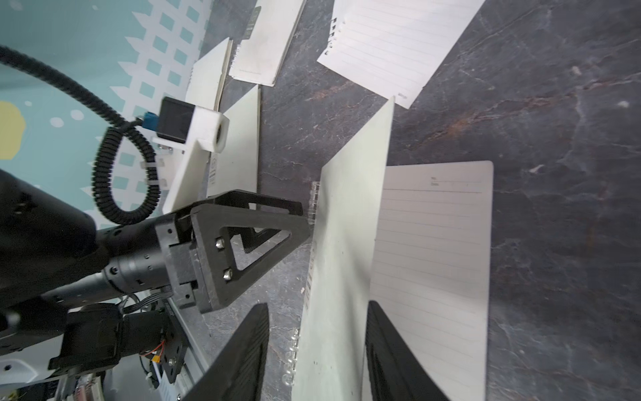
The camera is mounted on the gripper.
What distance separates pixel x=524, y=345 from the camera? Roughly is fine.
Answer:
0.13 meters.
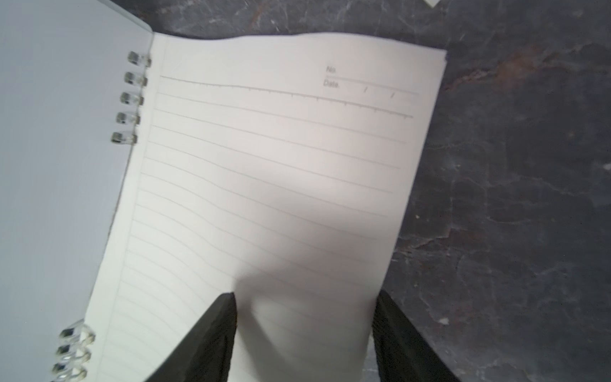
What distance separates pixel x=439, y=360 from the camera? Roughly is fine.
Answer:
0.07 meters.
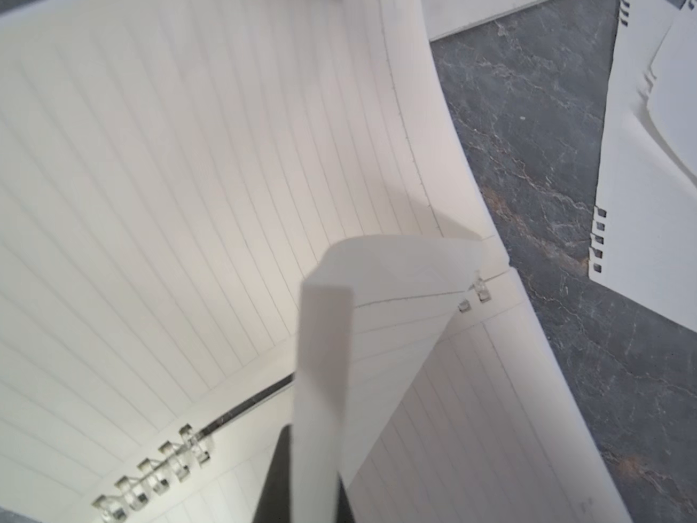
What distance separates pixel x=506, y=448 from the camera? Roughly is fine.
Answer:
0.21 meters.
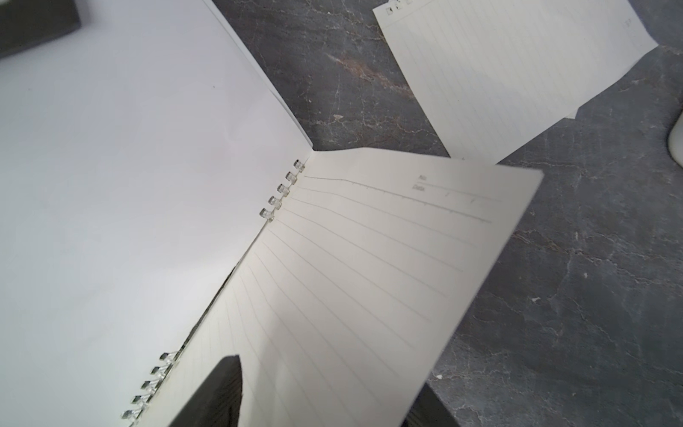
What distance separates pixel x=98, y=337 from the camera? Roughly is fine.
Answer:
0.14 meters.
